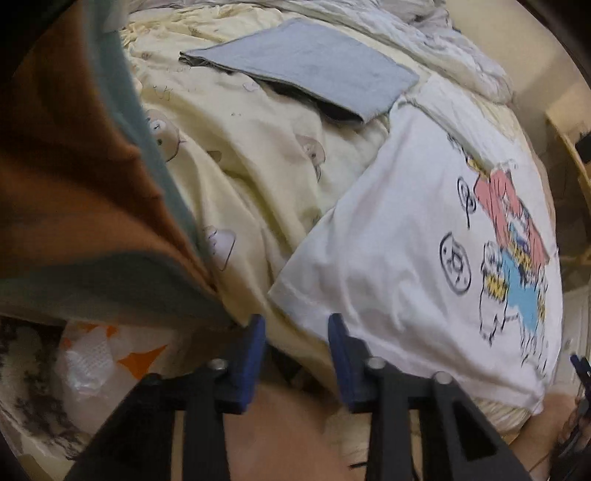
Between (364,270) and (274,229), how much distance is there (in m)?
0.07

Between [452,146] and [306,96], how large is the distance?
223 millimetres

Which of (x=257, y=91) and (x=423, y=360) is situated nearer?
(x=423, y=360)

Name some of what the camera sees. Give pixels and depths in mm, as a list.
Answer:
- bed [259, 178]: 153 mm

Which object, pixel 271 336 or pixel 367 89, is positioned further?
pixel 367 89

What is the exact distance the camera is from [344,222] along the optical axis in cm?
16.0

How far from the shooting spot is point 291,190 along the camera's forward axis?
6.42 inches

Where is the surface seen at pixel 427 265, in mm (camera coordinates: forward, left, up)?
(167, -110, -9)

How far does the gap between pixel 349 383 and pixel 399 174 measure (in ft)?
0.63

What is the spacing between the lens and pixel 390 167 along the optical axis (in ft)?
0.63

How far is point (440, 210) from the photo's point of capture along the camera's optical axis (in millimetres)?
194

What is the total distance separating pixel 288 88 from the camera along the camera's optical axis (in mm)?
211

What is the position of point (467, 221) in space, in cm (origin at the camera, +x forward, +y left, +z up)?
(20.2, -19.2, 3.7)

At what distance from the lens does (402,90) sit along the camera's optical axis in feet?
0.90

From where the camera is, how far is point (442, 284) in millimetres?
166

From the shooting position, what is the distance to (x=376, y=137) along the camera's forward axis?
0.21 m

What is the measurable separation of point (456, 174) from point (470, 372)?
9.08 inches

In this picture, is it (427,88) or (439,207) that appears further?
(427,88)
